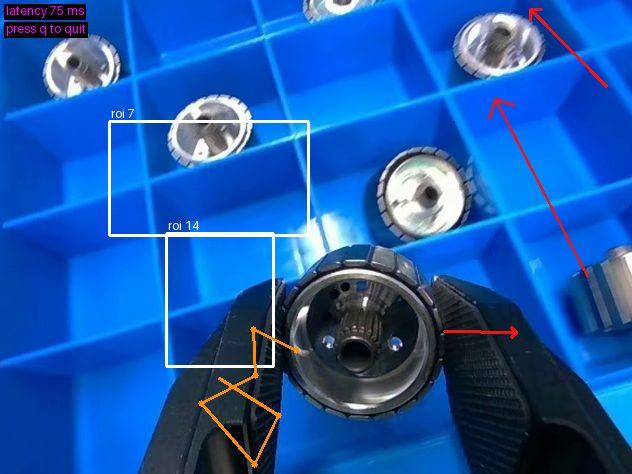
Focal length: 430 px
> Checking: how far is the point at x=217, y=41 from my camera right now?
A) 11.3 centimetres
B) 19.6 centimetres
B) 19.6 centimetres
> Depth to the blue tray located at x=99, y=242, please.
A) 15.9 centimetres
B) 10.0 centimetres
A) 15.9 centimetres
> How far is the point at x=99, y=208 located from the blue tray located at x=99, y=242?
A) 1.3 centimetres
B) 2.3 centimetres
B) 2.3 centimetres
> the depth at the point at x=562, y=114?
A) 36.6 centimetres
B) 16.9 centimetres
B) 16.9 centimetres
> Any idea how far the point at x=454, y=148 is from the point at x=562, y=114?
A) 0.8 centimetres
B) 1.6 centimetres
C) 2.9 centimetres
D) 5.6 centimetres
D) 5.6 centimetres
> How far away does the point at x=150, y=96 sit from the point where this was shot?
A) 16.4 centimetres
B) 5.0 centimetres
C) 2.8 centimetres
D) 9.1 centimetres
A) 16.4 centimetres
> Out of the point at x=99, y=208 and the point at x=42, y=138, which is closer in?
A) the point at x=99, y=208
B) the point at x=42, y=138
A) the point at x=99, y=208
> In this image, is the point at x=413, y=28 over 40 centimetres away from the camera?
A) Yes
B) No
B) No
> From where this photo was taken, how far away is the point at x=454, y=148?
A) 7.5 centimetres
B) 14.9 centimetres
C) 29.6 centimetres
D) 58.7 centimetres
B) 14.9 centimetres
